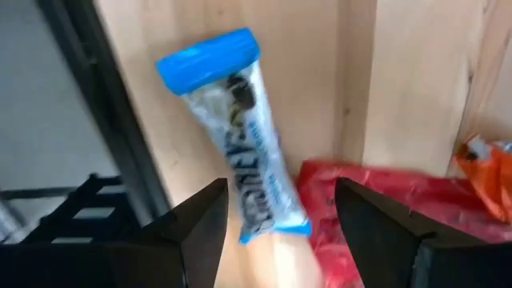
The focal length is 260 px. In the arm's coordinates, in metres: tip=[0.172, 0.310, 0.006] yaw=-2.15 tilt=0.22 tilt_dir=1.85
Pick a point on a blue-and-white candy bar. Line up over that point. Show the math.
Blue-and-white candy bar: at (241, 152)
Spot straight below the gripper: (286, 188)
Offset right in the image ~ -0.017 m
Offset up in the image ~ 0.019 m
Image right, in the arm's axes = (cos(yaw), sin(yaw)) = (cos(-2.15), sin(-2.15)) = (-0.547, -0.837)
Image up, in the arm's axes = (-sin(yaw), cos(yaw)) = (0.837, -0.547)
Move = offset right * image right + offset up * image up = -0.017 * (-0.547, -0.837) + 0.019 * (0.837, -0.547) = (0.025, 0.004) m
Target = tip + move = (0.172, 0.310) + (0.025, 0.004) = (0.197, 0.314) m
Length of the move = sqrt(0.025**2 + 0.004**2) = 0.025 m
Lined up before the move (within 0.02 m)? 0.025 >= 0.02, so no
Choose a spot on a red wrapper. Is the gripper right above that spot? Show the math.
Red wrapper: at (408, 189)
Spot straight below the gripper: (286, 188)
Offset right in the image ~ 0.054 m
Offset up in the image ~ -0.003 m
Image right, in the arm's axes = (cos(yaw), sin(yaw)) = (cos(-2.15), sin(-2.15)) = (-0.547, -0.837)
Image up, in the arm's axes = (-sin(yaw), cos(yaw)) = (0.837, -0.547)
Move = offset right * image right + offset up * image up = 0.054 * (-0.547, -0.837) + (-0.003) * (0.837, -0.547) = (-0.032, -0.044) m
Target = tip + move = (0.172, 0.310) + (-0.032, -0.044) = (0.140, 0.266) m
Length of the move = sqrt((-0.032)**2 + (-0.044)**2) = 0.054 m
Lined up (within 0.02 m)? 0.054 >= 0.02, so no
